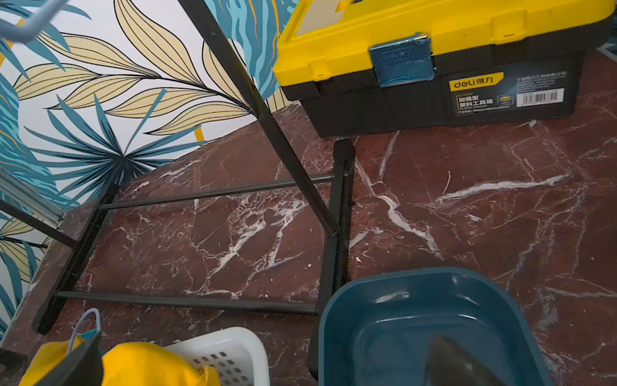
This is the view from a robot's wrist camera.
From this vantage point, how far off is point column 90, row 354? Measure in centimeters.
8.5 cm.

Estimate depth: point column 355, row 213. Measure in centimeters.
Maybe 47.1 cm.

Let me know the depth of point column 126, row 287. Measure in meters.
Estimated at 0.565 m.

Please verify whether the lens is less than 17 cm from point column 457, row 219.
no

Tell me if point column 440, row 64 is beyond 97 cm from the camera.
no

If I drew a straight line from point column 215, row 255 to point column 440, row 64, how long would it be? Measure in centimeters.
I'd say 40.6 cm.

